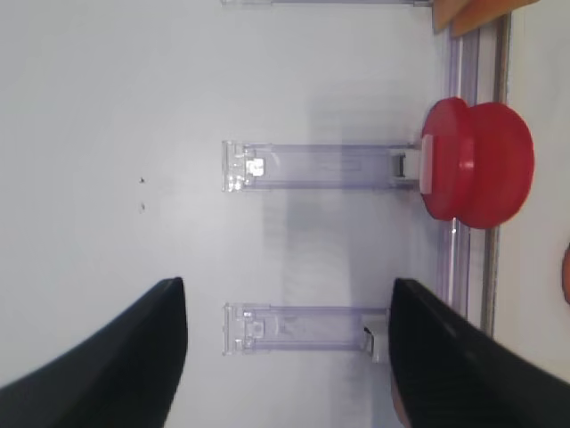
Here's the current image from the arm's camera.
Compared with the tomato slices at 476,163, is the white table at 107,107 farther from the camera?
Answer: yes
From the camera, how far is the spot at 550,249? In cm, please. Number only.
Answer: 33.9
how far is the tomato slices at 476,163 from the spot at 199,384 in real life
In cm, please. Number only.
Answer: 26.0
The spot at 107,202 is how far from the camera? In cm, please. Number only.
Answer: 33.5
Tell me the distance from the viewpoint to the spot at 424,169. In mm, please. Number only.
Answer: 286
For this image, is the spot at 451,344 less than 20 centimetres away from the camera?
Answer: yes
